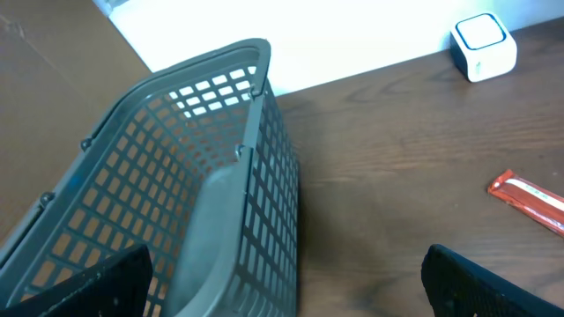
How far forward of the tool tip is the reddish packet, along the tool axis? Give it in millimeters. No need to be exact.
246
Is the reddish packet left or right of the robot hand?
right
